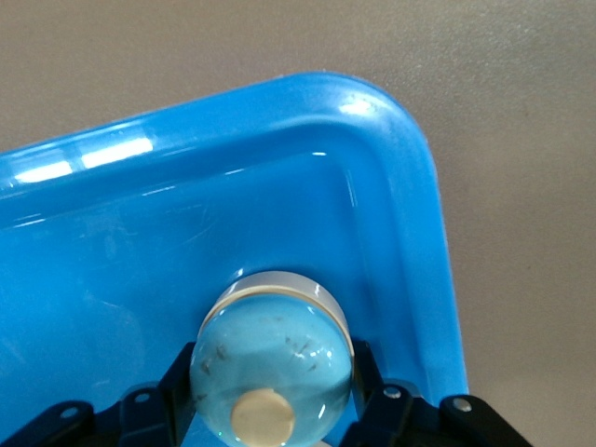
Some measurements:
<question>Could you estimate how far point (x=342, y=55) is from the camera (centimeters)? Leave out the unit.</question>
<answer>13</answer>
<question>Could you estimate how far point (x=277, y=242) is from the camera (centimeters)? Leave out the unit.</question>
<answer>14</answer>
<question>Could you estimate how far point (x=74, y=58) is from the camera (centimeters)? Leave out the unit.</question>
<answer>13</answer>
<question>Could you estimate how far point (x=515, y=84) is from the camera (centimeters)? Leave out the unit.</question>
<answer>13</answer>
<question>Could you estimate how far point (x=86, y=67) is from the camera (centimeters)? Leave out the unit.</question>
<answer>13</answer>
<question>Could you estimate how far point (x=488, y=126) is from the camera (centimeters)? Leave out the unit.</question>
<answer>13</answer>
